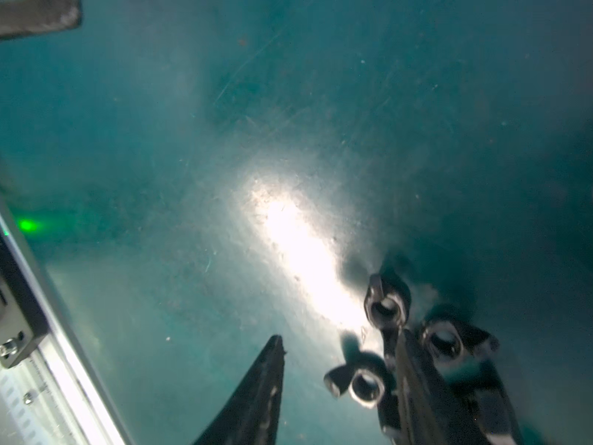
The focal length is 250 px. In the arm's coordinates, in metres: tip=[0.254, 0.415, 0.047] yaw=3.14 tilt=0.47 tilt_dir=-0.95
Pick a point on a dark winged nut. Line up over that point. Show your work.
Dark winged nut: at (360, 381)
Going straight down, the gripper lands at: (357, 319)
Gap right in the picture ≈ 0.002 m
Gap up in the picture ≈ -0.029 m
Picture right, in the arm's axes = (cos(yaw), sin(yaw)) = (cos(3.14), sin(3.14)) = (-1.000, 0.002)
Picture up, in the arm's axes = (-sin(yaw), cos(yaw)) = (-0.002, -1.000)
Move = gap right × picture right + gap up × picture up = 0.002 × (-1.000, 0.002) + (-0.029) × (-0.002, -1.000) = (-0.002, 0.029) m
New position = tip + move = (0.254, 0.415) + (-0.002, 0.029) = (0.252, 0.444) m
Distance to move = √((-0.002)² + 0.029²) = 0.029 m
Already lined up (within 0.02 m)? 0.029 ≥ 0.02, so no
